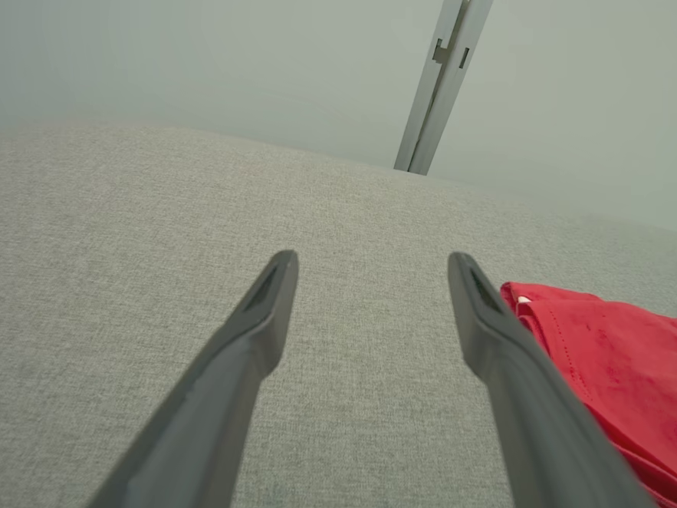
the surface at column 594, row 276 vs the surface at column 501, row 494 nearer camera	the surface at column 501, row 494
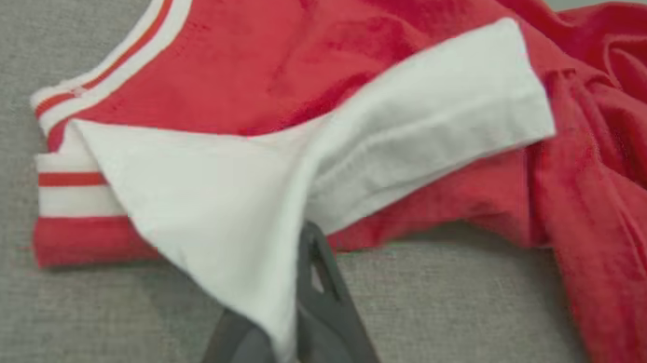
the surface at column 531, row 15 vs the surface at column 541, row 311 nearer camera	the surface at column 541, row 311
